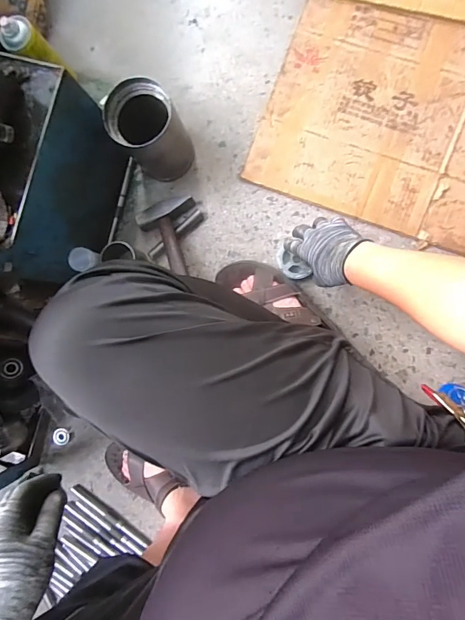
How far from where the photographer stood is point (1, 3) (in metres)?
0.753

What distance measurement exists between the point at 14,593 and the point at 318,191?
754 millimetres

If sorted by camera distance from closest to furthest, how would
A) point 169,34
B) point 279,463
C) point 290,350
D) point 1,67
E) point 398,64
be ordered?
point 279,463
point 290,350
point 1,67
point 398,64
point 169,34

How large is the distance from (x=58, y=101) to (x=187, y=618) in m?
0.665

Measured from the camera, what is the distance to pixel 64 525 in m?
0.821

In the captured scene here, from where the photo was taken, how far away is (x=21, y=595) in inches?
15.08

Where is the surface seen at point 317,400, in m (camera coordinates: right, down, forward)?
(0.080, 0.084, 0.360)

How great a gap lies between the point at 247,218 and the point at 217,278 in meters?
0.148

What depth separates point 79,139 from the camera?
66.5cm

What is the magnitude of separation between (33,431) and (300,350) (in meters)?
0.677

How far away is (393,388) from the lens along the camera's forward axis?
1.355 feet

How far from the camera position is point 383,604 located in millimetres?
181

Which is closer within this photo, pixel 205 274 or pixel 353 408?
pixel 353 408

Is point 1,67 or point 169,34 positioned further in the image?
point 169,34

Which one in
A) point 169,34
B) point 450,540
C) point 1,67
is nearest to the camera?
point 450,540

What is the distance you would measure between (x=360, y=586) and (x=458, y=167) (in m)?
0.769

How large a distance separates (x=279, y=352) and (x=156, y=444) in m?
0.151

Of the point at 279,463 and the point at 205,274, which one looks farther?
the point at 205,274

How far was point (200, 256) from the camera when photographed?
0.807 meters

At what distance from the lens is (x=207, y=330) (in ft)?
1.199

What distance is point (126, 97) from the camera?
26.37 inches

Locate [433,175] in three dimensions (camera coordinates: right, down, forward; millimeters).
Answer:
(385, -258, 738)

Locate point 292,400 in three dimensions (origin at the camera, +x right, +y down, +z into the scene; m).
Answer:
(0.055, 0.084, 0.356)
